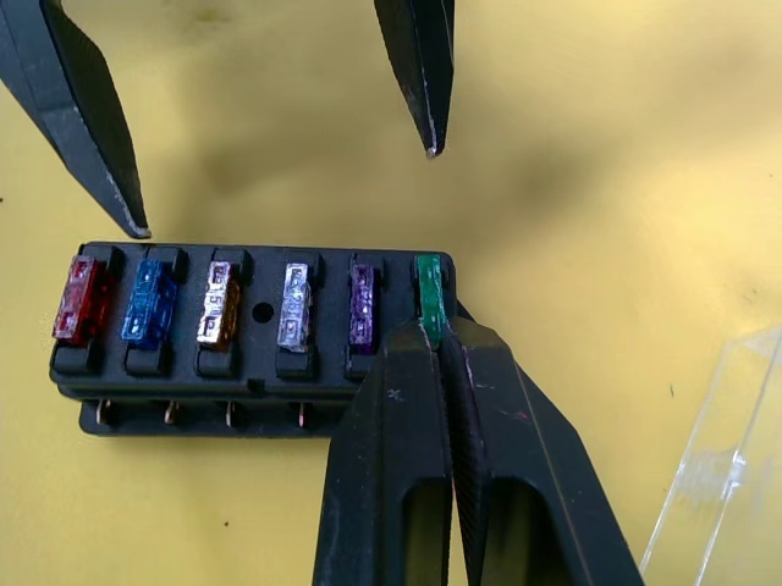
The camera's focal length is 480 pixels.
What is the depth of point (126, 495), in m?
0.119
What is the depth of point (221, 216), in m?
0.146
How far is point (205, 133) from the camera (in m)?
0.158
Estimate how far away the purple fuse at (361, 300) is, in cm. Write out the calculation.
Physical size ≈ 2.2 cm
Edge pixels: (361, 264), (361, 353)
Size in the image = 353 - 264 = 89 px
Depth = focal length × physical size / size in the image = 480 × 2.2 / 89 = 11.9 cm
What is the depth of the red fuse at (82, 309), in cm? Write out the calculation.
Physical size ≈ 2.0 cm
Edge pixels: (73, 344), (96, 261)
Size in the image = √((96 - 73)² + (344 - 261)²) = 86 px
Depth = focal length × physical size / size in the image = 480 × 2.0 / 86 = 11.2 cm
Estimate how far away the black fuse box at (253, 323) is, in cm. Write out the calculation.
Physical size ≈ 4.6 cm
Edge pixels: (252, 434), (254, 246)
Size in the image = √((254 - 252)² + (434 - 246)²) = 188 px
Depth = focal length × physical size / size in the image = 480 × 4.6 / 188 = 11.7 cm
